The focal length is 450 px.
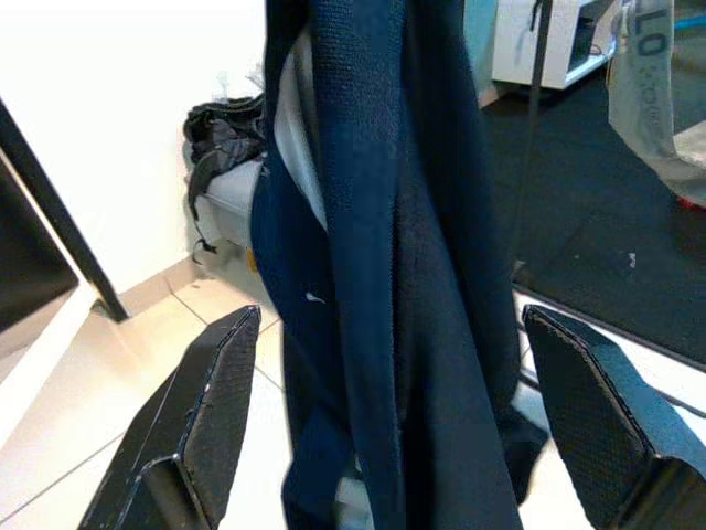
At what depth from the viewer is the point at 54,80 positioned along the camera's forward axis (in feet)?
2.913

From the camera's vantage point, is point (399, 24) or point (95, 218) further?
point (95, 218)

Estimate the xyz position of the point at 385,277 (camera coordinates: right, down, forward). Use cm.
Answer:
(0.7, 0.4, 9.9)

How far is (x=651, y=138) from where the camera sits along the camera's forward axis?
0.393m

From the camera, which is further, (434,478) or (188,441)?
(434,478)

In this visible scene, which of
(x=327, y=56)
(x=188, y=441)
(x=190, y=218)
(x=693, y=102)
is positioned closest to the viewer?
(x=188, y=441)

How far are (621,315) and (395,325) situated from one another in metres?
1.069

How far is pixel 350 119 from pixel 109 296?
1.201 meters

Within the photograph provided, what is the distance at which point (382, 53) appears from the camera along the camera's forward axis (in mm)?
98

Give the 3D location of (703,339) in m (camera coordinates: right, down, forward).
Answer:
(0.723, 0.163, 0.917)

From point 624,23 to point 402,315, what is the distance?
38.5 centimetres

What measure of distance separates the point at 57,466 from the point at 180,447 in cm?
105.4

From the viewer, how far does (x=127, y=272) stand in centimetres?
113.4

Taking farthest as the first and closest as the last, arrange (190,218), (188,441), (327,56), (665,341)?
(190,218)
(665,341)
(327,56)
(188,441)

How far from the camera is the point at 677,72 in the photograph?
14.23 inches

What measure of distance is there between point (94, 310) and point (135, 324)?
0.156 m

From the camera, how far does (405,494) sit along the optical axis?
0.128 m

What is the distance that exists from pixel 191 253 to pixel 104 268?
22.2cm

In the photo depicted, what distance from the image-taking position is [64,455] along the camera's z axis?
896mm

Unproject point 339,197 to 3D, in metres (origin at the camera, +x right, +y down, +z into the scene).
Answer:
(-0.003, -0.015, 0.105)

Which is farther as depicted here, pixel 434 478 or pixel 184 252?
pixel 184 252

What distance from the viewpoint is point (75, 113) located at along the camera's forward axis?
0.929 m

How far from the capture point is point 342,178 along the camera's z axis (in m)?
0.103
